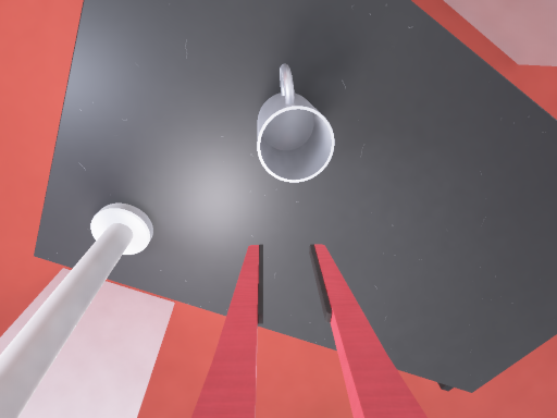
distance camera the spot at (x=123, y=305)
Around 146.2 cm.

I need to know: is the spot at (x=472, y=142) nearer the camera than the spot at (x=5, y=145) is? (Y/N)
Y.

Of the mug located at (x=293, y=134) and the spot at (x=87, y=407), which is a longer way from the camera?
The spot at (x=87, y=407).

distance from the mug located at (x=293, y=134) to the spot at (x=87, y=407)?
Around 131.0 cm.

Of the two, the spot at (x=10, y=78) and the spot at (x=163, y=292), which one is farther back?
The spot at (x=10, y=78).

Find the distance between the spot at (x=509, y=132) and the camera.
Around 43.5 cm.

